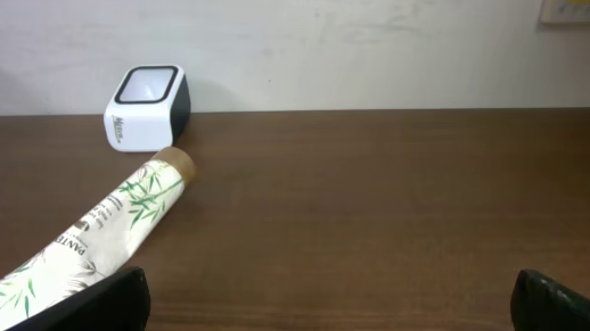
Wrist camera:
Laying a cloth over one half of the frame, right or left, which half leaves the white barcode scanner at x=147, y=109 uncovered?
=> right
If a depth map placed the white barcode scanner at x=147, y=109 at the distance where the tube at x=92, y=249 really is, would the mapped distance for the white barcode scanner at x=147, y=109 be too high or too low?
=> too low
Stretching a string straight from the camera to each, which of the tube at x=92, y=249 or the white barcode scanner at x=147, y=109 needs more string?
=> the white barcode scanner
